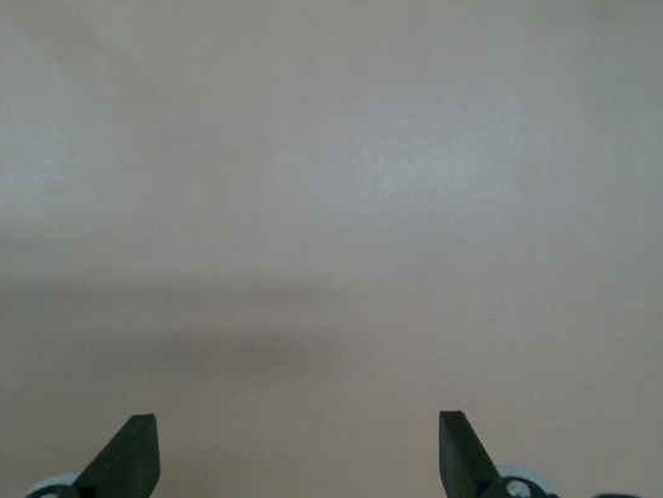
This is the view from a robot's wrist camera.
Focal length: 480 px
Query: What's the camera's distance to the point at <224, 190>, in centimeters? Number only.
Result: 64.3
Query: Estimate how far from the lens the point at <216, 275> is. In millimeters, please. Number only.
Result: 653
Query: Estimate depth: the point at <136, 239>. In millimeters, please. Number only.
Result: 653
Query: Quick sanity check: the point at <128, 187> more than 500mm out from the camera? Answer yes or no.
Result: Yes.
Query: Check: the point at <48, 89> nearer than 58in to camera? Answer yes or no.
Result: Yes.
